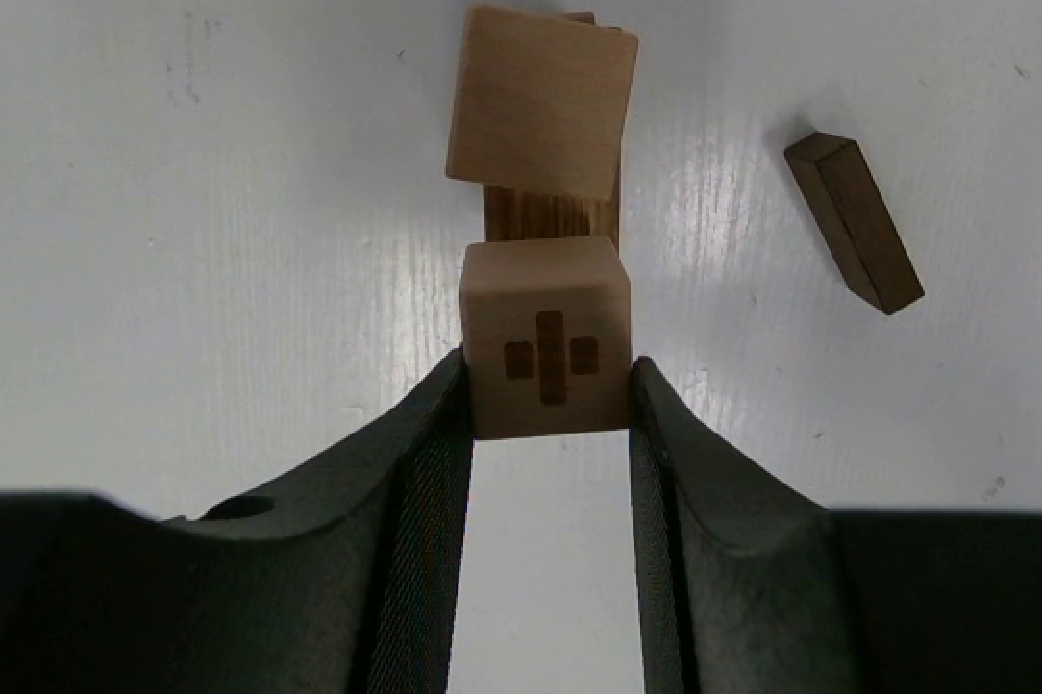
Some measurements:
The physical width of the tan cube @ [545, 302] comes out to 29 millimetres.
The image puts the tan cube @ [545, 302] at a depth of 129 millimetres.
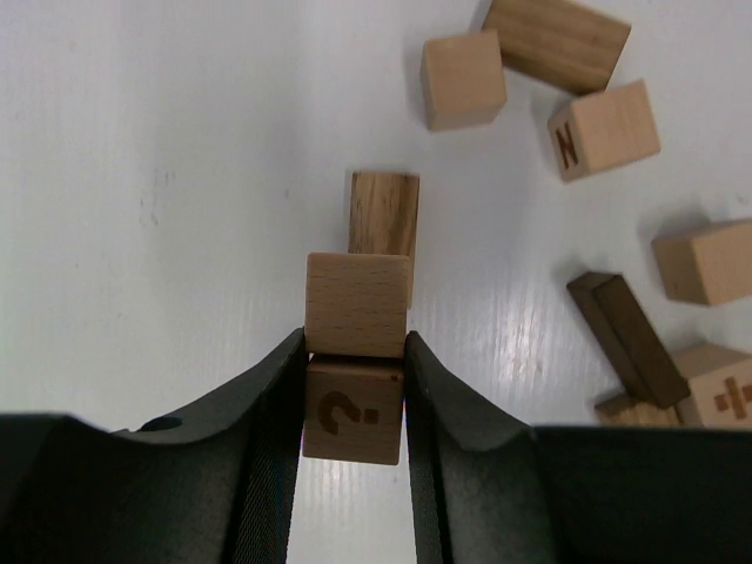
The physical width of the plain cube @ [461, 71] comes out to 32 millimetres.
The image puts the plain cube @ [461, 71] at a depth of 183 millimetres.
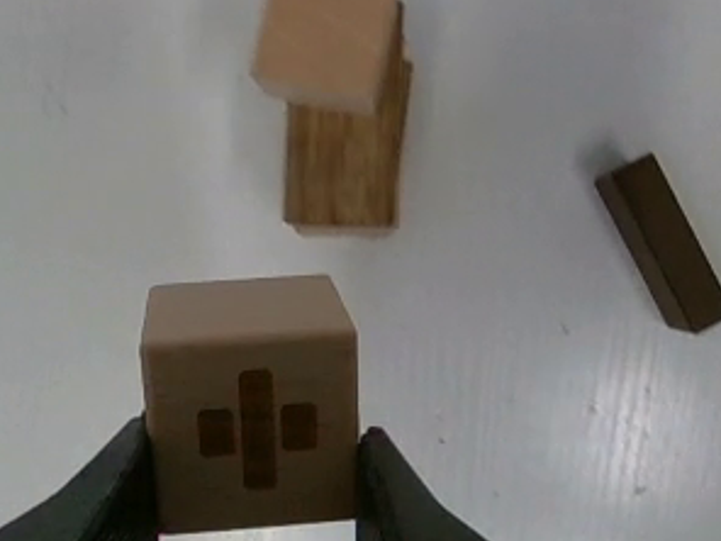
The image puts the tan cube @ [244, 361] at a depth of 129 millimetres.
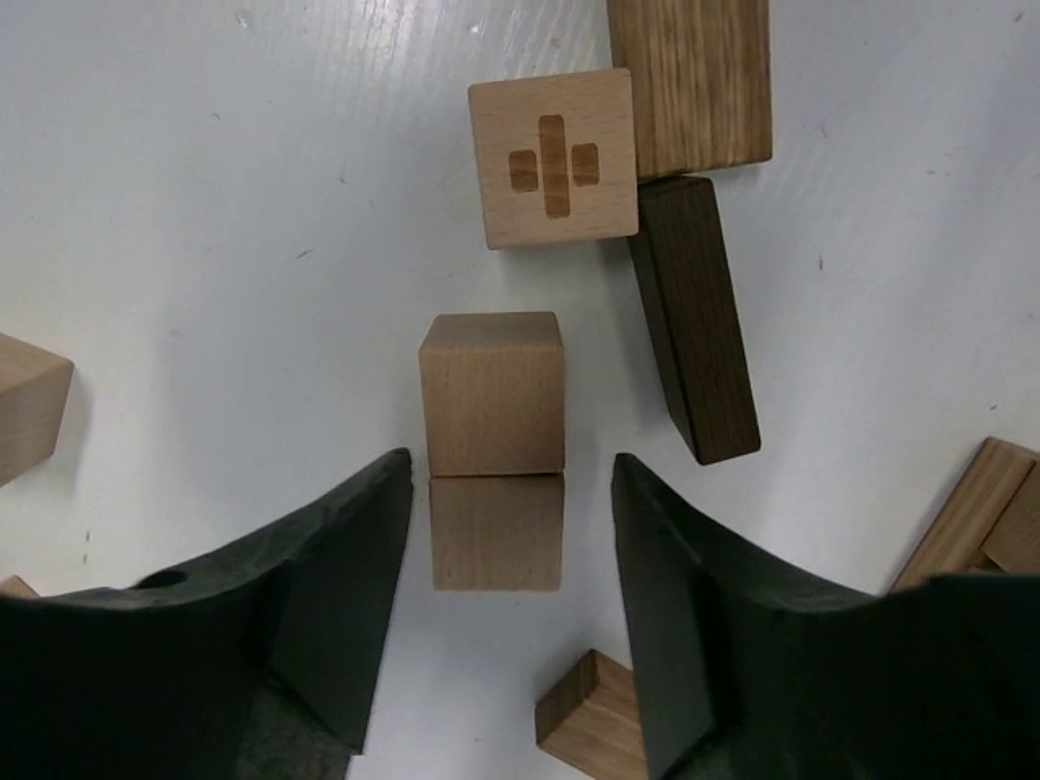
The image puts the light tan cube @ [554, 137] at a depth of 118 millimetres.
